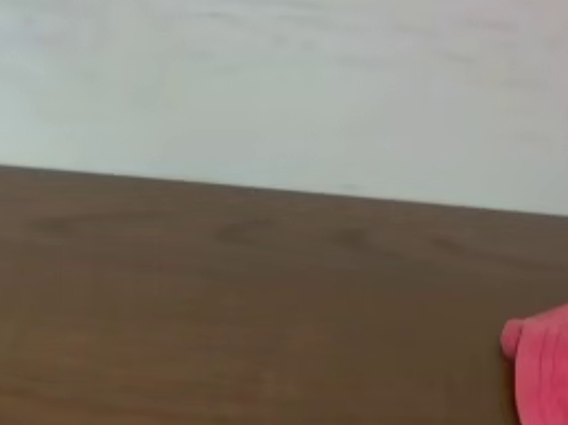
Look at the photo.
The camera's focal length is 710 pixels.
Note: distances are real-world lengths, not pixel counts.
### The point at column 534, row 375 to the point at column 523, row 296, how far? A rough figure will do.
12 centimeters

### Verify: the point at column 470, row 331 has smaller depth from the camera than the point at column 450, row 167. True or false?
True

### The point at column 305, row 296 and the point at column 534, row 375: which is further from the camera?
The point at column 305, row 296

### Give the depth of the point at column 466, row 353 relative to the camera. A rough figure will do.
44 centimeters

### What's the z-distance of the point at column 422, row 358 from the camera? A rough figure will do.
43 centimeters

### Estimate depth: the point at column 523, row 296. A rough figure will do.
51 centimeters

